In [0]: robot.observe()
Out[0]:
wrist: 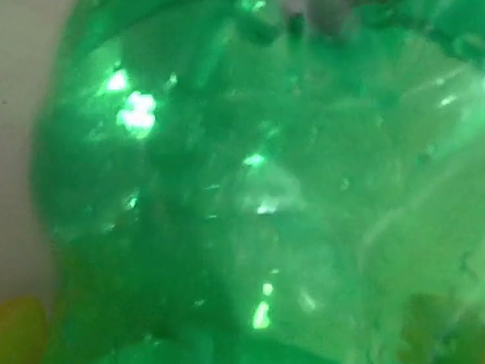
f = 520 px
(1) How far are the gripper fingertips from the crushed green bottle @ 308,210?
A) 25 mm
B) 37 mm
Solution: B
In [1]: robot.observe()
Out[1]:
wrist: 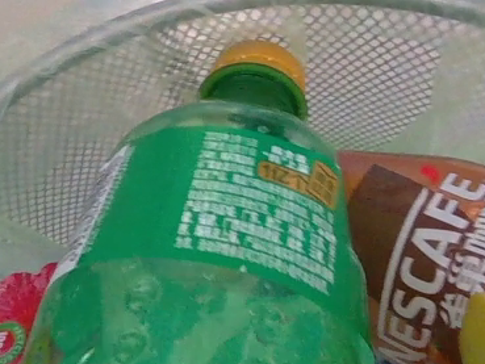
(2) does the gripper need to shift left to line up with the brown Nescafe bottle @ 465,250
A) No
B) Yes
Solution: A
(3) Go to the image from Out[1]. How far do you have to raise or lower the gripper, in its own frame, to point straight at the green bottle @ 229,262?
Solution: Up by 16 mm.
